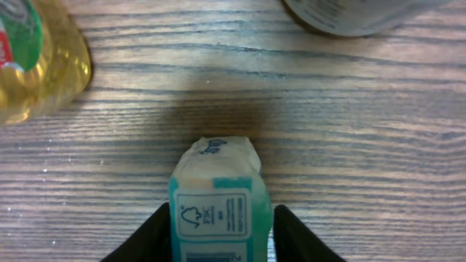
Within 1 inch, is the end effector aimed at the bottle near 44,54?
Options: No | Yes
No
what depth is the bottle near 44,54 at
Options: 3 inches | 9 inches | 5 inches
3 inches
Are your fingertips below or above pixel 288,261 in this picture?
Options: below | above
above
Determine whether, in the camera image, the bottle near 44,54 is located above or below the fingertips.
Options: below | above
above
